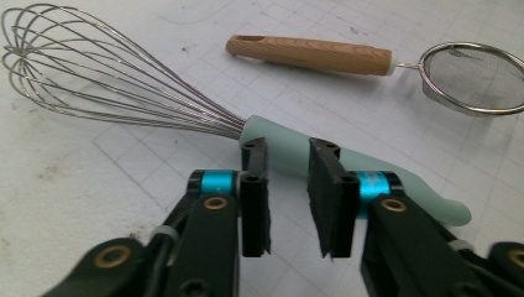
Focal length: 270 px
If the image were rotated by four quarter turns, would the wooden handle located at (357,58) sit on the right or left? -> right
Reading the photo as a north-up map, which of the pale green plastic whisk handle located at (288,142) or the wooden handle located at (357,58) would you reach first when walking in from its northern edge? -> the wooden handle
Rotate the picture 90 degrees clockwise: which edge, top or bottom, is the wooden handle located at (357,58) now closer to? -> bottom
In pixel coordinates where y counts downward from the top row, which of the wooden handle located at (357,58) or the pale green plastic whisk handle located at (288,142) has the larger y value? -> the pale green plastic whisk handle
